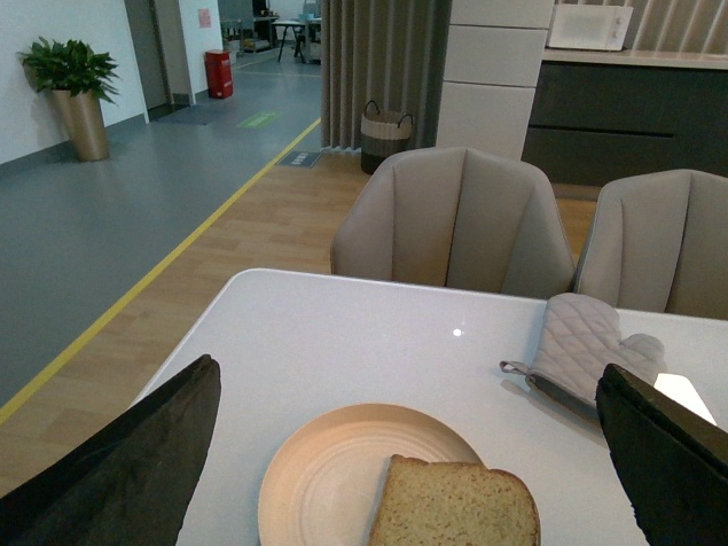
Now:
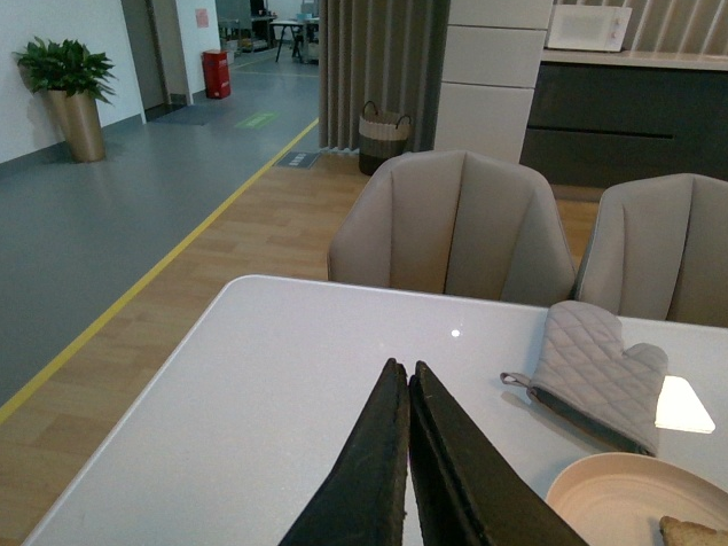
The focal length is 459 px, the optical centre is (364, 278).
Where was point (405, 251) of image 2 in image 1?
[407, 246]
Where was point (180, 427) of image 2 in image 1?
hidden
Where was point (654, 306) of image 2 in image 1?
[652, 299]
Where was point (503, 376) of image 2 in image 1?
[503, 365]
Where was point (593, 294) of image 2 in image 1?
[591, 286]
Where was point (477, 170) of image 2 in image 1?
[478, 166]
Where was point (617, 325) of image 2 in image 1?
[615, 316]
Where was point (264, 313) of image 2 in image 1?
[269, 305]
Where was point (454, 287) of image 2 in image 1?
[455, 280]
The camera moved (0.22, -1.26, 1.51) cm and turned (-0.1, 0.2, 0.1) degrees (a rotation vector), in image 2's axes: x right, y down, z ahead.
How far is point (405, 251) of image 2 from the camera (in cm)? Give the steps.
Same point in image 1: (407, 246)
Lens distortion: small
Corrected for the turn = (407, 246) rotated by (0.1, -0.2, -0.1) degrees = (405, 245)
Parallax in y = 245 - 251 = -6 px, too small to triangulate
Depth ≈ 86.8 cm
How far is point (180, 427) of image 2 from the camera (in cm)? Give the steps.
Same point in image 1: hidden, so can't triangulate
Depth ≈ 52.8 cm
